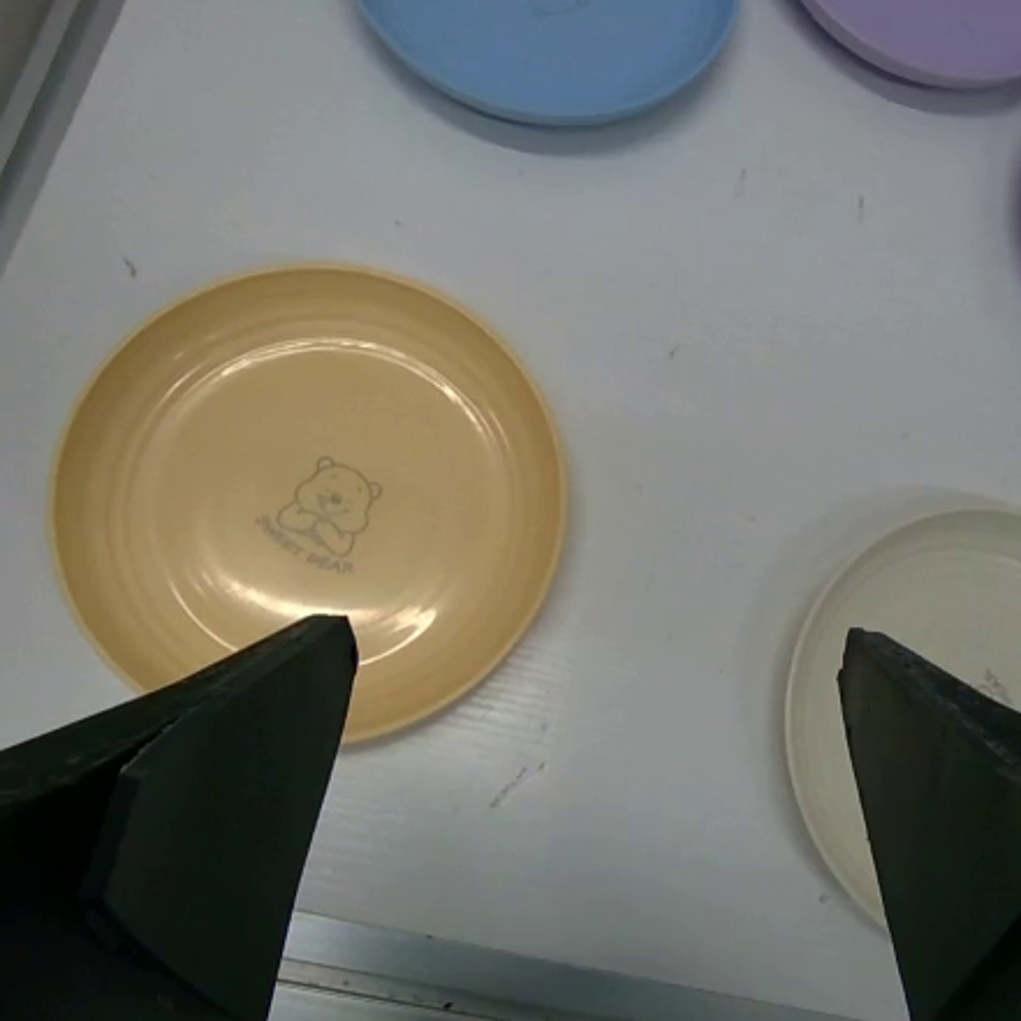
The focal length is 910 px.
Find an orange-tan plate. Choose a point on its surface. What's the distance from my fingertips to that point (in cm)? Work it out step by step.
Where the fingertips would meet: at (590, 645), depth ≈ 14.9 cm
Orange-tan plate: at (311, 501), depth ≈ 37.7 cm
Forward = object depth − fingertip depth = 37.7 − 14.9 = 22.8 cm
Right of the fingertips ≈ -12.5 cm
Down from the fingertips ≈ -3.4 cm
Distance = √(forward² + right² + down²) = √(22.8² + (-12.5)² + (-3.4)²) = 26.2 cm
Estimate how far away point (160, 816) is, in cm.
9.0
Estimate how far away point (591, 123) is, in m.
0.434
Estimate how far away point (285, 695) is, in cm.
12.2
